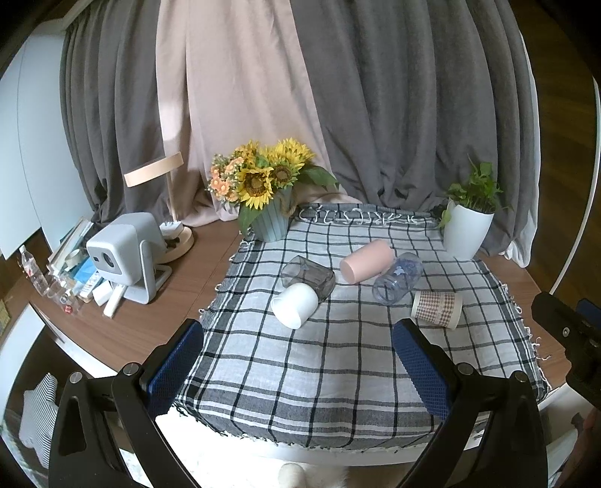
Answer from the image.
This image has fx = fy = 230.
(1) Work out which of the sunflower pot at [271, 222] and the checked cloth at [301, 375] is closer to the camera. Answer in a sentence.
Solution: The checked cloth is nearer the lens.
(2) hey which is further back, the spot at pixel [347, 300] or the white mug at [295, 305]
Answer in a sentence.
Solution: The farther one is the spot at pixel [347, 300].
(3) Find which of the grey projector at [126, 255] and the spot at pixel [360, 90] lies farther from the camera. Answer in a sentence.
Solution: The spot at pixel [360, 90] is deeper.
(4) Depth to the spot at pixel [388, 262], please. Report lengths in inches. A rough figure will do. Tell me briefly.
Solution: 19 inches, roughly.
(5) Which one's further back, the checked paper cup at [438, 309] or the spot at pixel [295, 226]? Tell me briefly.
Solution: The spot at pixel [295, 226].
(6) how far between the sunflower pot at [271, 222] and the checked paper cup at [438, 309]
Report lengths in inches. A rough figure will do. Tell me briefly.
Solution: Around 18 inches, point to point.
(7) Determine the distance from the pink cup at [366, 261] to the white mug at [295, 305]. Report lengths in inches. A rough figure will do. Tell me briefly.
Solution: About 7 inches.
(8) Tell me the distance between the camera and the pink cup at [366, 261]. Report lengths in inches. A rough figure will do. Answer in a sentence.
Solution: The pink cup at [366, 261] sits about 18 inches away.
